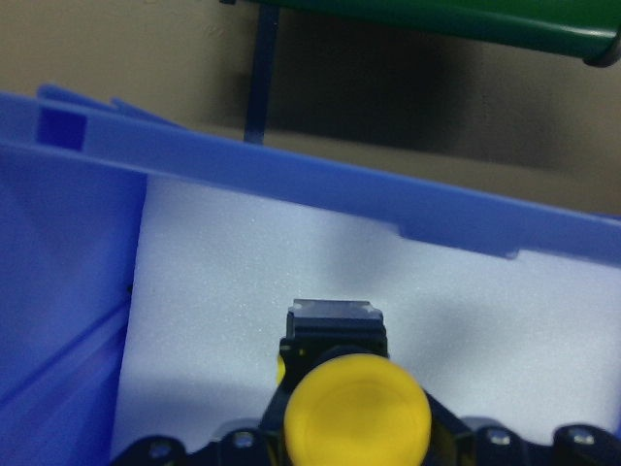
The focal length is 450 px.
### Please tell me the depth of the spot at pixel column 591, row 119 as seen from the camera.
9.7 inches

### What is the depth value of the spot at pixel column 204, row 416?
8.9 inches

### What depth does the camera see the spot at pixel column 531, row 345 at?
9.1 inches

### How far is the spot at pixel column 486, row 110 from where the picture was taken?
9.5 inches

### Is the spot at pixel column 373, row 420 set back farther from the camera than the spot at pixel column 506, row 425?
No

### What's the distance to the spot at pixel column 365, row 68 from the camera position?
9.3 inches

